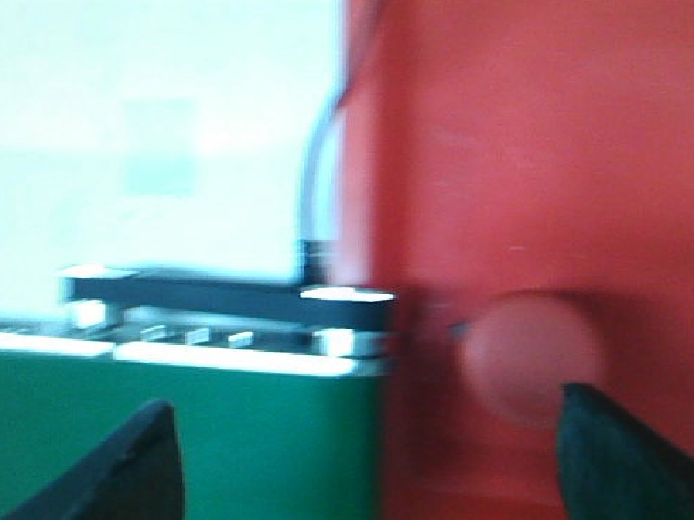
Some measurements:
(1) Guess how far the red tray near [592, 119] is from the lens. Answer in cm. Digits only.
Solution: 25.5
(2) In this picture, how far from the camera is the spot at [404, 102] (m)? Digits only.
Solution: 0.255
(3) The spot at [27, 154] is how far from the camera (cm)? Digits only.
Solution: 29.0
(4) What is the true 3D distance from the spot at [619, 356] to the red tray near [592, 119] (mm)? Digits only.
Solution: 87
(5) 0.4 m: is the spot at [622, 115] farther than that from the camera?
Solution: no
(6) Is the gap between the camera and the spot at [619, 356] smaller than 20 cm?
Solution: no
